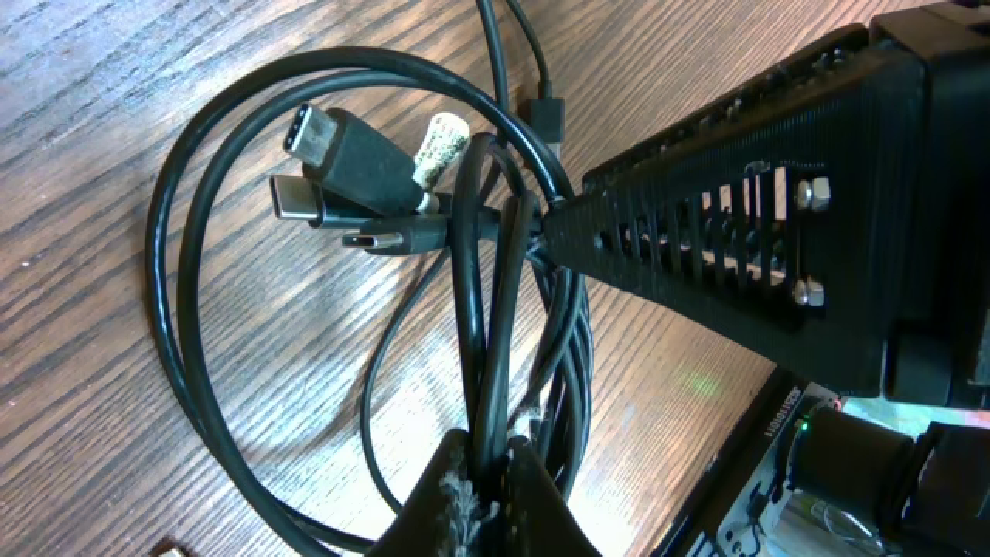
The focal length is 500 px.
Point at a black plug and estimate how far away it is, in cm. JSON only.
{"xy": [356, 163], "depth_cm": 12.8}
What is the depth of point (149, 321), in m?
0.15
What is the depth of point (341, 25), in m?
0.16
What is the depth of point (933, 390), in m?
0.10
